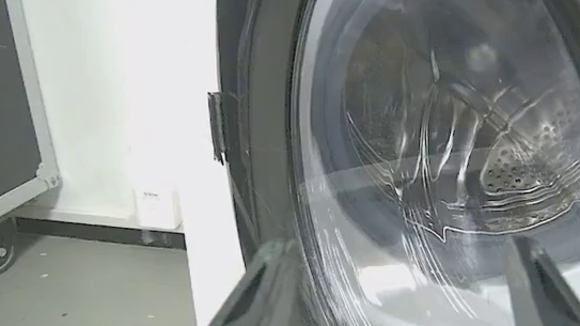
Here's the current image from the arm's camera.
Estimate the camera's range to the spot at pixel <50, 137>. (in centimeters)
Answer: around 130.4 cm
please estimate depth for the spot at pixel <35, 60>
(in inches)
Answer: around 49.3 in
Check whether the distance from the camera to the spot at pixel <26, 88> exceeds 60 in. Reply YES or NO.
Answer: NO
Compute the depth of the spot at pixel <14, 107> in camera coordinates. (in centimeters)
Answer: around 120.8 cm
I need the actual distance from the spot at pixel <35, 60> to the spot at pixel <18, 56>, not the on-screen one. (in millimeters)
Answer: around 42 mm
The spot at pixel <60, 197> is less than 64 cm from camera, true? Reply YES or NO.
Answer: NO
